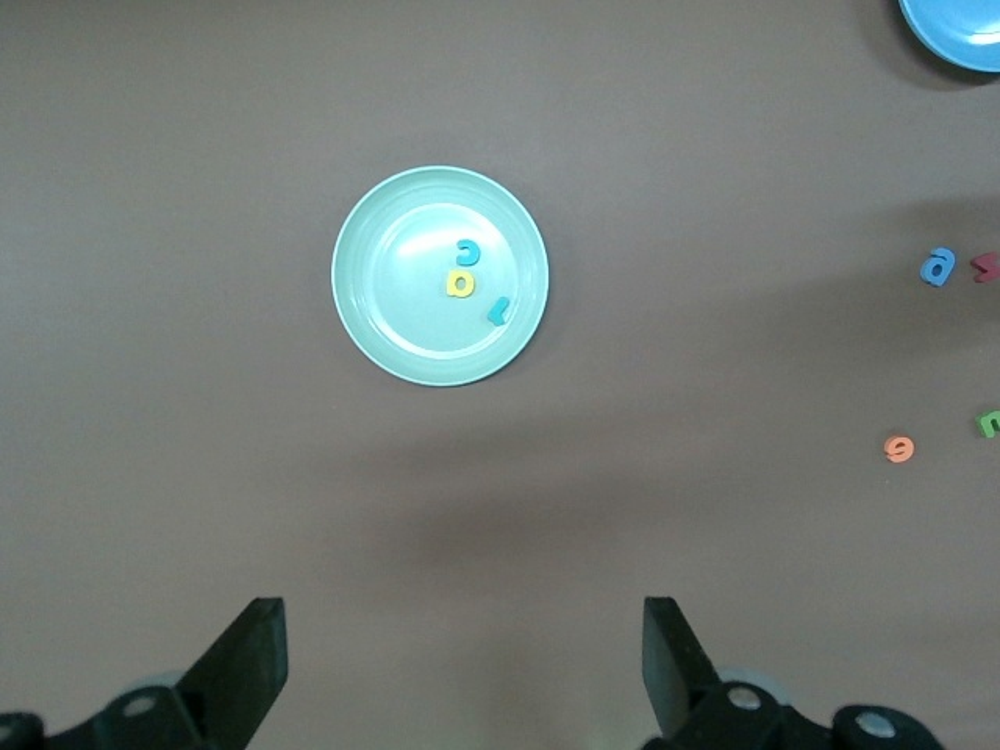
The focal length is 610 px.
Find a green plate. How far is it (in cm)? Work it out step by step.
Position in the image: (392, 327)
Edge pixels: (440, 166), (440, 386)
Apparent span = 386 - 166 = 220 px
True span ~ 19.8 cm
Depth = focal length * true span / apparent span = 610 * 19.8 / 220 = 54.9 cm
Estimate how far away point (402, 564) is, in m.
0.614
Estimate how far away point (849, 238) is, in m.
0.570
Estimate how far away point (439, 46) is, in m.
0.542
